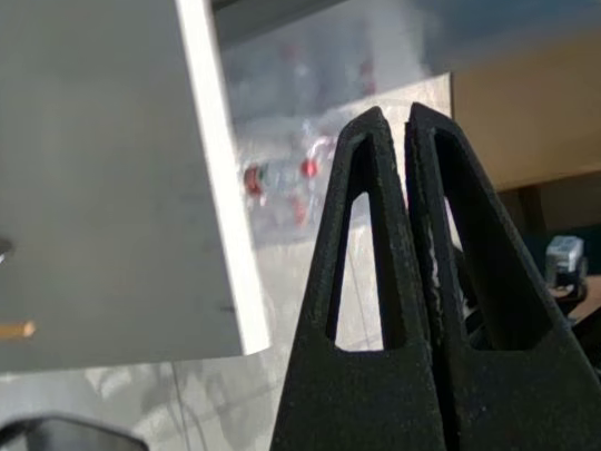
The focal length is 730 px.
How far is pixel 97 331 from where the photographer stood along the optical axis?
1.240ft

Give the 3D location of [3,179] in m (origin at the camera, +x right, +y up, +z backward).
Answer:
(-0.171, 0.027, -0.418)

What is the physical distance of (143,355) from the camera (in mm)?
358

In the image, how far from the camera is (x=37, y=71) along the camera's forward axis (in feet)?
1.275

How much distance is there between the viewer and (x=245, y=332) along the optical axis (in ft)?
1.044

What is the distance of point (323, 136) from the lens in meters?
1.384

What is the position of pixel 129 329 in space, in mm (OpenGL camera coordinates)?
(-85, -50, -361)

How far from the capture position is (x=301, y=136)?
1.367 meters

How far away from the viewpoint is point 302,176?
1354 millimetres

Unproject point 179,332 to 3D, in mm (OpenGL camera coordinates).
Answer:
(-56, -49, -340)

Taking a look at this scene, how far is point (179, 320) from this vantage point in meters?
0.339

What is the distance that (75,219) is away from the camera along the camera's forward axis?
37.9cm
